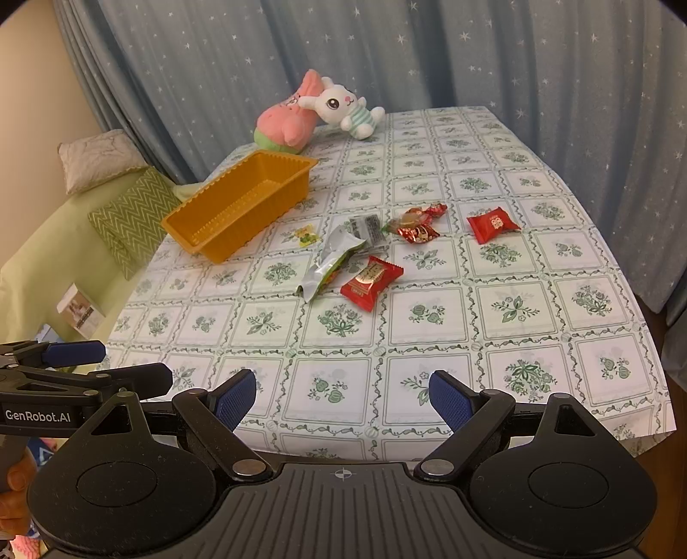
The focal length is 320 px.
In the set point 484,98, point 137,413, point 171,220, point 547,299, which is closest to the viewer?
point 137,413

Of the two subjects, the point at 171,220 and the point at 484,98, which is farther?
the point at 484,98

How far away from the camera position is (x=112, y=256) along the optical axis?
3.953ft

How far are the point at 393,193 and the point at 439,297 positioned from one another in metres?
0.241

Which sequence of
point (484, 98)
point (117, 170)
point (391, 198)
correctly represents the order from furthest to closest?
point (117, 170), point (484, 98), point (391, 198)

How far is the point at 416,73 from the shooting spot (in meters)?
0.710

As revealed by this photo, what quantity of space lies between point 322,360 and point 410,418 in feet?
0.378

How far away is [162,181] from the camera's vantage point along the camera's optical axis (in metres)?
1.302

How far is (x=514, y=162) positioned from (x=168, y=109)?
1.442m

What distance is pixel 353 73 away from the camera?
2.729 ft

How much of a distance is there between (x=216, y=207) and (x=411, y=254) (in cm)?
43.3

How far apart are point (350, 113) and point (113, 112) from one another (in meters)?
1.392

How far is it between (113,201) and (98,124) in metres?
0.644

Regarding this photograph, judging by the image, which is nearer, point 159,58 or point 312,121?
point 312,121

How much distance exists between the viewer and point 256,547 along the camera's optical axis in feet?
0.121

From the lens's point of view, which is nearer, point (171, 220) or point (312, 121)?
point (171, 220)

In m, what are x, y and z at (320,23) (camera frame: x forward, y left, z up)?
(0.710, 0.067, 0.832)

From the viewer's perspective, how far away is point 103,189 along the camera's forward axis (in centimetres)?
112.3

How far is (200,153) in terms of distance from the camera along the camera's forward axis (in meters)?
1.331

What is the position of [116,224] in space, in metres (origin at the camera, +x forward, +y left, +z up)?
(1.116, 0.981, 0.317)

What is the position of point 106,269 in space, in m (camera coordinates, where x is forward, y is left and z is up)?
(1.192, 1.091, 0.128)

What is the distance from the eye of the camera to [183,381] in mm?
370

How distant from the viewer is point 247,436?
307 mm
